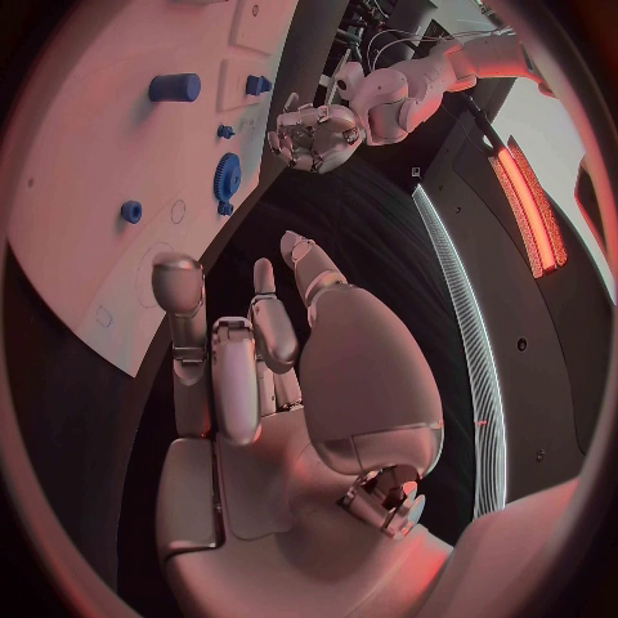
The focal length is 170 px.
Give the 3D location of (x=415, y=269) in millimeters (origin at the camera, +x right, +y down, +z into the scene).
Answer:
(996, -276, 1348)

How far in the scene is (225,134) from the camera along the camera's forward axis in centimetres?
15.4

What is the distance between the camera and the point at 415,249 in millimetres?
1558

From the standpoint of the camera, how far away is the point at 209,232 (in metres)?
0.24

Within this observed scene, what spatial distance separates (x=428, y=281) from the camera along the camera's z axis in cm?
138.1

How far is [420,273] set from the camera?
1.36m

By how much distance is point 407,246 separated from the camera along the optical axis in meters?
1.49

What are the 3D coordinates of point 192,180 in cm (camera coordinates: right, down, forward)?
(-13.0, -11.8, 15.4)

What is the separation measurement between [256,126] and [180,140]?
0.601ft

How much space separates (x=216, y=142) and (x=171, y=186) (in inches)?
3.22

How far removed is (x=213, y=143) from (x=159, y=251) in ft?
0.40

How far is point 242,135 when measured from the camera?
210 mm

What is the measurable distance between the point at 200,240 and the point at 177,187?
0.304 feet

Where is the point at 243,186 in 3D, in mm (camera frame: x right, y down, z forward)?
(-121, -196, 301)

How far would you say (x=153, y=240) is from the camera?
5.11 inches

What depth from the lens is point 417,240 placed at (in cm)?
171.6
